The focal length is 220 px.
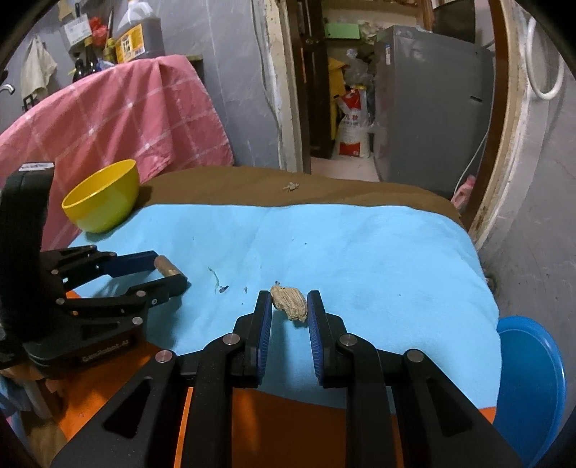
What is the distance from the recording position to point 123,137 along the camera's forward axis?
1.026 feet

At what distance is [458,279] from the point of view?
0.104 m

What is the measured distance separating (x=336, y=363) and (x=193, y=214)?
206 millimetres

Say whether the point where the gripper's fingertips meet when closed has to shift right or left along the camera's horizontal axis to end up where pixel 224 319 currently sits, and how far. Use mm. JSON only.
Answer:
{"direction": "left", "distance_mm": 44}

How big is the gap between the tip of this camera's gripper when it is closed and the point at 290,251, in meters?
0.049

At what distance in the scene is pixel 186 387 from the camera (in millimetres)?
61

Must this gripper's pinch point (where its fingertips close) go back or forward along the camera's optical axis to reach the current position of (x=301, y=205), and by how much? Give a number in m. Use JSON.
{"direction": "forward", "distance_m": 0.066}

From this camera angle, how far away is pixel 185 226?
211 mm

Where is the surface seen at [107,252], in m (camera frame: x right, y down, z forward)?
(-0.158, 0.012, 0.149)

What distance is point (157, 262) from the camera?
178 mm

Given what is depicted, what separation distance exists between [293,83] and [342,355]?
65.5 cm

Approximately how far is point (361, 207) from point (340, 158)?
1.369 metres

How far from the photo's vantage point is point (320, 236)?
0.557ft

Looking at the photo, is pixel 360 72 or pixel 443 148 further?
pixel 360 72

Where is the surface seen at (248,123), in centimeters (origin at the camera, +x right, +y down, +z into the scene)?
(-11.0, -34.8, 59.1)

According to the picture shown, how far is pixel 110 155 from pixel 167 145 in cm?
13.5

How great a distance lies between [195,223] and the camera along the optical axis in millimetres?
212

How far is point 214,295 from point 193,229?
8.0 cm

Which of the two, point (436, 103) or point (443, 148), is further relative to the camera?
point (443, 148)

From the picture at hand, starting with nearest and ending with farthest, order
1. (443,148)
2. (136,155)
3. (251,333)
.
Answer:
(251,333)
(136,155)
(443,148)

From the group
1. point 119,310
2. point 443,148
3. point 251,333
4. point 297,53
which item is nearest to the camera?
point 251,333

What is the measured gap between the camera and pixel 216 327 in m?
0.138

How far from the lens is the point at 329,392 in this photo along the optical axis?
0.088 m

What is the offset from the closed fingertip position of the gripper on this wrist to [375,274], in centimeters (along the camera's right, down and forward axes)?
(5.5, -1.4, 0.1)

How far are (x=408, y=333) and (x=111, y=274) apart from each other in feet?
0.731

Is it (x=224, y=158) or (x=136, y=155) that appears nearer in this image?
(x=136, y=155)

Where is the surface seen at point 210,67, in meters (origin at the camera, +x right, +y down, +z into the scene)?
(-0.221, -0.505, 0.474)
